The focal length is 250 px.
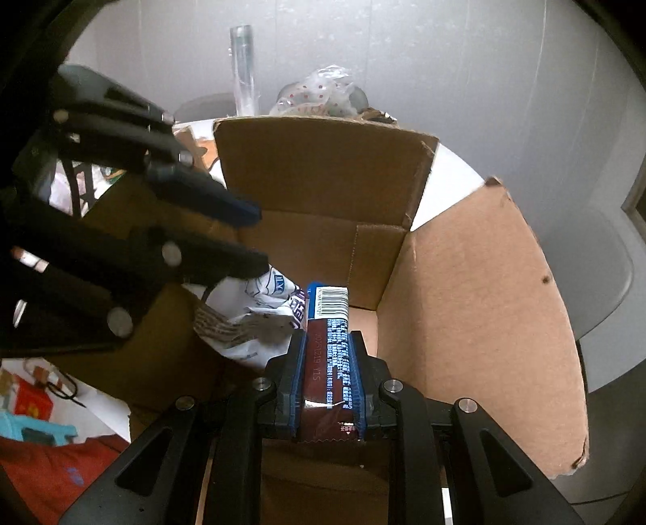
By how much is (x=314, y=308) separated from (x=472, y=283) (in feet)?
0.27

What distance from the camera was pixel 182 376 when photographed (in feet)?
0.49

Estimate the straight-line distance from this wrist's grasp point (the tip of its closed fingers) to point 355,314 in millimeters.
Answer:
122

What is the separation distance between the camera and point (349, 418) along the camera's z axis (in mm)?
79

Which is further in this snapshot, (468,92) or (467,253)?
(468,92)

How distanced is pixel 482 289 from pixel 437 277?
0.108 feet

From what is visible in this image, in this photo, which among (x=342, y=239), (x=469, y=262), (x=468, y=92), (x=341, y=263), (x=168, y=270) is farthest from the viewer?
(x=468, y=92)

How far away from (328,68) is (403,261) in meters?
0.50

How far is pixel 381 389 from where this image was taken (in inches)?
2.97

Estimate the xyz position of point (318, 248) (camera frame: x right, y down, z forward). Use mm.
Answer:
(-3, -21, 194)

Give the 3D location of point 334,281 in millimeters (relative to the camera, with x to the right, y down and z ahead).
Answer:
(11, 6, 223)

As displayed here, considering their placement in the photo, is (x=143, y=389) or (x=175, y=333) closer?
(x=143, y=389)

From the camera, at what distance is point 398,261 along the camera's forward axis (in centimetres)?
18.2

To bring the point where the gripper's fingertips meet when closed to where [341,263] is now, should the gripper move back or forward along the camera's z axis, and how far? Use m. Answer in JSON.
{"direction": "forward", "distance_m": 0.073}

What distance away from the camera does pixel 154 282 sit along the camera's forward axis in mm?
69

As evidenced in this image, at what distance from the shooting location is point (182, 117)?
30.97 inches

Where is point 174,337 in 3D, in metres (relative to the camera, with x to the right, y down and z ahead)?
(-0.098, 0.042, 0.141)

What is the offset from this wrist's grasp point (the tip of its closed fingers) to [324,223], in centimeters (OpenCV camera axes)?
(0.0, -7.2, 4.2)

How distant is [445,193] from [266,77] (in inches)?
39.72

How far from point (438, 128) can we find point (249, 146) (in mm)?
1173

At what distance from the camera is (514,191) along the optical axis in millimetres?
1053

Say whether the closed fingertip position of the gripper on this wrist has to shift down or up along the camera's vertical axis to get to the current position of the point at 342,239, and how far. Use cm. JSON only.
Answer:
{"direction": "up", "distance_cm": 6.2}

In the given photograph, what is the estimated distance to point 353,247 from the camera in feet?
0.61

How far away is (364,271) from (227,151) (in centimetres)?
13.9

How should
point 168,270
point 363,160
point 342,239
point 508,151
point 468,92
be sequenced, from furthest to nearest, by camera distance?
point 508,151
point 468,92
point 342,239
point 363,160
point 168,270

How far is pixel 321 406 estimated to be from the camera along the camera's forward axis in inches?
3.29

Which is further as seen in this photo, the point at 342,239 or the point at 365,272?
the point at 365,272
